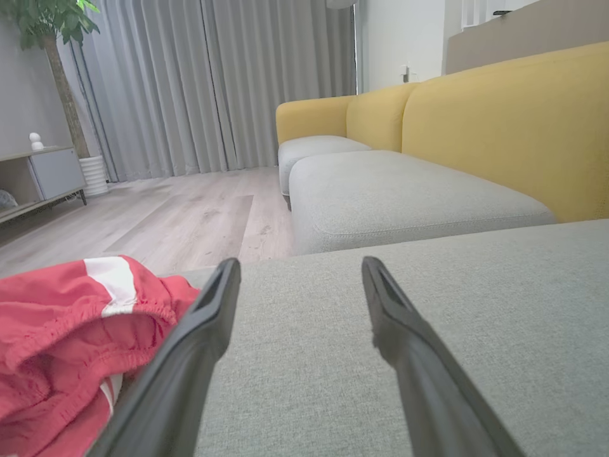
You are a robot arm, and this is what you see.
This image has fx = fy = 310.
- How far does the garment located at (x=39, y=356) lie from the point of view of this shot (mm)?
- 218 mm, roughly.
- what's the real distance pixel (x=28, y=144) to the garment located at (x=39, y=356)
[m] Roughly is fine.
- My estimate is 3.12 m.
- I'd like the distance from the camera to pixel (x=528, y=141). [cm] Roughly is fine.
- Close to 81 cm.
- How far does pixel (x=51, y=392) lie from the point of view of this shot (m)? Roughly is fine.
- Estimated at 0.22 m.
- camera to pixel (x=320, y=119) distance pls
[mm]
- It's 2782 mm away.
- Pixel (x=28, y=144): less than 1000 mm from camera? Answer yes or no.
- No.
